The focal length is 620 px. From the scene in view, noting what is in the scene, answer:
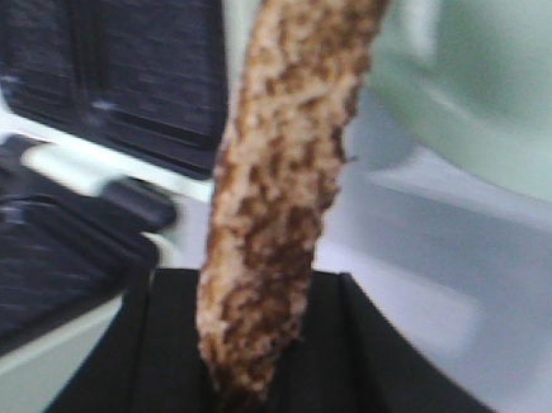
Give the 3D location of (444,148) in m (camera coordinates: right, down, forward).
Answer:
(0.054, -0.019, 0.201)

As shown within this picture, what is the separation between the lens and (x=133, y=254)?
0.764 feet

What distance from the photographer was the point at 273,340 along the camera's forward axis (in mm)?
90

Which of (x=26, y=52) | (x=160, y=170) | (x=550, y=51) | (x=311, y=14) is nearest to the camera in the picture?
(x=311, y=14)

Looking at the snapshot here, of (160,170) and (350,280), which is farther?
(160,170)

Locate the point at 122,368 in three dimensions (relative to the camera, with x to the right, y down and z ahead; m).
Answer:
(-0.020, 0.021, 0.084)

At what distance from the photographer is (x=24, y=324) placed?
198mm

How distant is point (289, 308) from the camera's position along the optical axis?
3.50 inches

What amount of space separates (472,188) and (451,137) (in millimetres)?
25

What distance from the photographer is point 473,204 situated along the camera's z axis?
0.221 meters

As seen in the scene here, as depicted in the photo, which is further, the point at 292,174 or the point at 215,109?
the point at 215,109

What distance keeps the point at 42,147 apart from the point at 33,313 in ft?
0.511

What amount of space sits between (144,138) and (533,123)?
0.495 feet

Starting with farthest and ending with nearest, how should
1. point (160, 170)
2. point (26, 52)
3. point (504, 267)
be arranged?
1. point (26, 52)
2. point (160, 170)
3. point (504, 267)

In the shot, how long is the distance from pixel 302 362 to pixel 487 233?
0.147 m

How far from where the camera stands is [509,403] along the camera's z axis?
0.756 feet

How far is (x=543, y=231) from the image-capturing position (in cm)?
20.6

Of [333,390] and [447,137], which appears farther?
[447,137]

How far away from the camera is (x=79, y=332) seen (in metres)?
0.198

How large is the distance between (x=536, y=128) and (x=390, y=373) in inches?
5.32

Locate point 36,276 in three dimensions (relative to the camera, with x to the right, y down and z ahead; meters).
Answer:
(-0.087, 0.026, 0.226)

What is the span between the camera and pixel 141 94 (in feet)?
0.841

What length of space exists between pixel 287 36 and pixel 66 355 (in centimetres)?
15.5
